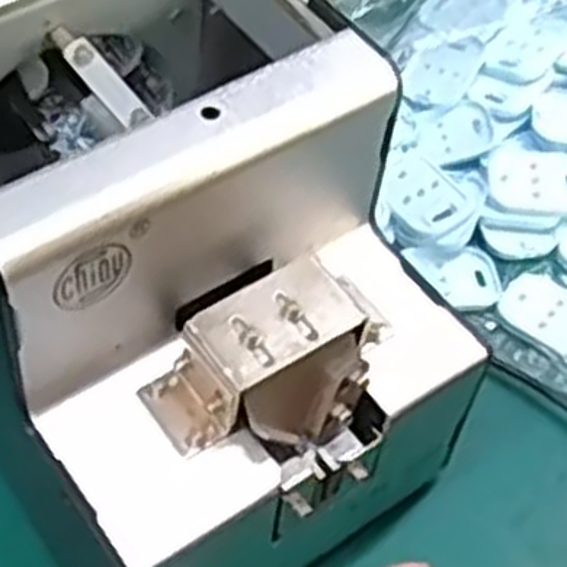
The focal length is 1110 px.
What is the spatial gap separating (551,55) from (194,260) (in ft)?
0.80

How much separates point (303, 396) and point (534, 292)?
0.16 meters

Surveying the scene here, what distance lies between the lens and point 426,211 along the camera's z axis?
44.8cm

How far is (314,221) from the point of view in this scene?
0.34 meters

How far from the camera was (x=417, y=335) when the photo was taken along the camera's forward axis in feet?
1.08

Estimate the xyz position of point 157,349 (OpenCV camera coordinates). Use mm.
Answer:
(-35, 18, 310)

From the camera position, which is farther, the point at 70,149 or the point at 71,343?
the point at 70,149

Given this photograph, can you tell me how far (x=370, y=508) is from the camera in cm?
34.8

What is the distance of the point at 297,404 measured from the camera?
1.013 ft

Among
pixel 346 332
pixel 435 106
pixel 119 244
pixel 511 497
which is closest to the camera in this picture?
pixel 119 244

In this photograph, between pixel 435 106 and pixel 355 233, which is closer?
pixel 355 233

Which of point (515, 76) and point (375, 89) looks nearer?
point (375, 89)

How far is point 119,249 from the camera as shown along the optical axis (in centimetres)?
27.0

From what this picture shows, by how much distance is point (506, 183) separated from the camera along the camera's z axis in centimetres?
45.8

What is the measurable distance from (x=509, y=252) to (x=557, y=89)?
0.286 ft

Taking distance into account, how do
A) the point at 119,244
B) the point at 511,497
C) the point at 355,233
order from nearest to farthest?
1. the point at 119,244
2. the point at 355,233
3. the point at 511,497

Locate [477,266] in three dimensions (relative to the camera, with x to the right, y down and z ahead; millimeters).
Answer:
(76, -7, 445)

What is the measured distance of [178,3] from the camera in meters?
0.35

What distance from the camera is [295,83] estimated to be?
0.958ft

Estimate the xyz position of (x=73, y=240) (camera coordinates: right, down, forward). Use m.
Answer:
(-0.050, -0.010, 0.258)

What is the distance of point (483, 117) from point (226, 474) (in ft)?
0.80

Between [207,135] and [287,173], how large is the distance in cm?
6.7
